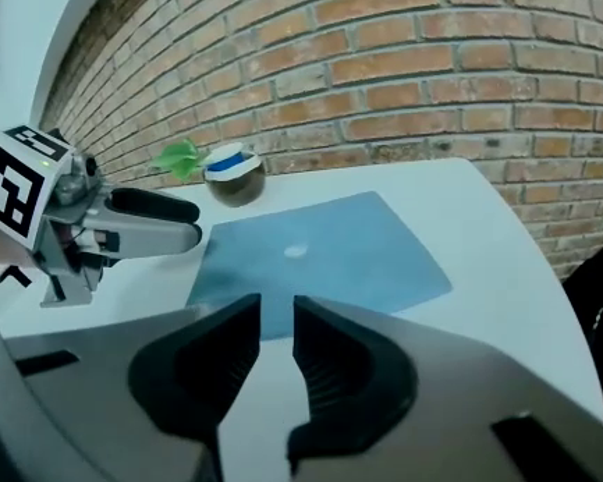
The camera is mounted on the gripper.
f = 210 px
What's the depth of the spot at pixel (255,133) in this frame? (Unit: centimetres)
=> About 45.4 centimetres.
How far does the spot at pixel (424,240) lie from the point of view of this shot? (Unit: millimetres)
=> About 187 millimetres.
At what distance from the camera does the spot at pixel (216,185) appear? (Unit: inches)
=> About 11.7 inches.
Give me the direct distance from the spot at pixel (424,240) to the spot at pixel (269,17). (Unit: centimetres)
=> About 47.3 centimetres.
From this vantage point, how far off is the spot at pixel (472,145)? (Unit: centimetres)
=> About 33.8 centimetres.
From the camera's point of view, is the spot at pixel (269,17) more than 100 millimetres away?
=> Yes.
